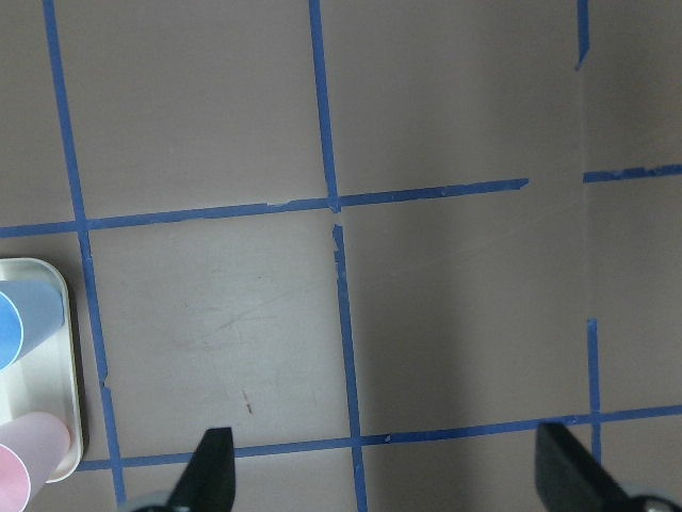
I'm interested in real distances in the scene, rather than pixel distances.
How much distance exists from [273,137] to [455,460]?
1.201ft

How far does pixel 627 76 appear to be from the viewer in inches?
18.12

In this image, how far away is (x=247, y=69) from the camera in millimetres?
456

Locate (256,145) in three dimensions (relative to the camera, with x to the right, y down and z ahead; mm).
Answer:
(-82, -105, 463)

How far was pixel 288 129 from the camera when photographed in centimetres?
46.2

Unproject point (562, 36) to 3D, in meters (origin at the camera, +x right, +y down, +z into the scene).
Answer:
(0.202, -0.204, 0.456)

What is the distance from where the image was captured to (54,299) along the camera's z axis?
1.498ft

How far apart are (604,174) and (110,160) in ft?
1.53

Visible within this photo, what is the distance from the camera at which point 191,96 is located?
458mm

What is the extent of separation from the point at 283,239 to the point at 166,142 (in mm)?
141

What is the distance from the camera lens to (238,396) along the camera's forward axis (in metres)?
0.49

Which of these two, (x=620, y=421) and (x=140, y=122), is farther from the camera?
(x=620, y=421)

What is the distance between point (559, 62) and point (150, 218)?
41.0 centimetres

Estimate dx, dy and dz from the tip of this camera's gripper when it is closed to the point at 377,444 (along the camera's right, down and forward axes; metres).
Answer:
(0.021, 0.129, 0.336)

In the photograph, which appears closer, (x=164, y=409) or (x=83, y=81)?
(x=83, y=81)

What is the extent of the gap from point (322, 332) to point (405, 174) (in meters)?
0.17

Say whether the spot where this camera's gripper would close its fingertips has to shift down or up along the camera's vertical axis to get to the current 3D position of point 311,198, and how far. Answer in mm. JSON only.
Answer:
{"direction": "up", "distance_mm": 114}

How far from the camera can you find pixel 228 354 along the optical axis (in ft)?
1.59

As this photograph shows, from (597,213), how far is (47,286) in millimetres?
522

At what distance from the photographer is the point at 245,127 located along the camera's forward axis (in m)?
0.46

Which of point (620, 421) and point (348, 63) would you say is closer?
point (348, 63)

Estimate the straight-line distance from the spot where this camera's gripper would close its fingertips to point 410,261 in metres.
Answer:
0.33

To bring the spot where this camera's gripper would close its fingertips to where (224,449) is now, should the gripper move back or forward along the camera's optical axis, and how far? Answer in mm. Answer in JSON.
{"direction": "back", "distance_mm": 26}

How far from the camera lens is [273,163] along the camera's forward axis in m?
0.47

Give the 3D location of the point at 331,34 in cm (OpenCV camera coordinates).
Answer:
(-1.1, -20.5, 45.4)
